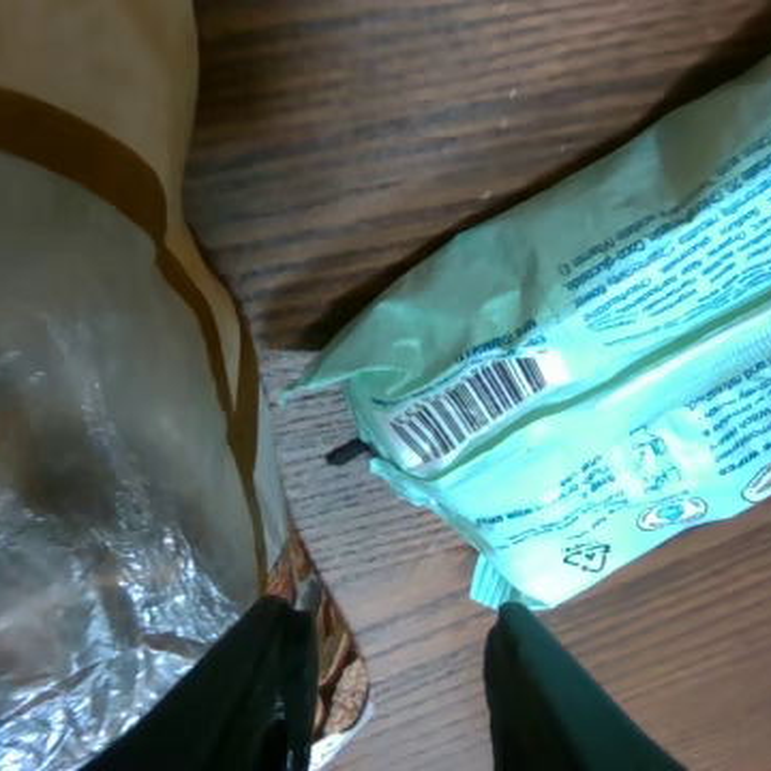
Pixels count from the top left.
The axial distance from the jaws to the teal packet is 2.5 centimetres.
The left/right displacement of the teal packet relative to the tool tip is 4.1 centimetres to the right.
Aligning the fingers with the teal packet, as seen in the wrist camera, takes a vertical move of 3.3 centimetres up.
